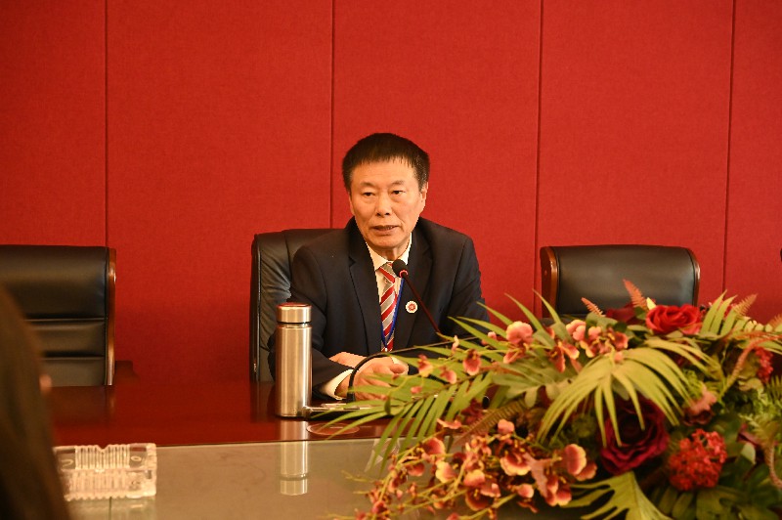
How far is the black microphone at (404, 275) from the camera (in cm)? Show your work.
Edges: (402, 260), (349, 402)
Real size across the view: about 30.6 cm
Apparent size = sqrt((402 - 349)^2 + (402 - 260)^2) = 152 px
Focal length: about 1090 px
Depth = focal length * real size / apparent size = 1090 * 30.6 / 152 = 219.4 cm
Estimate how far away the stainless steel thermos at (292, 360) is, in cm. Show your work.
Edges: (292, 302), (292, 418)
Real size across the view: about 22.9 cm
Apparent size = 418 - 302 = 116 px
Depth = focal length * real size / apparent size = 1090 * 22.9 / 116 = 215.2 cm
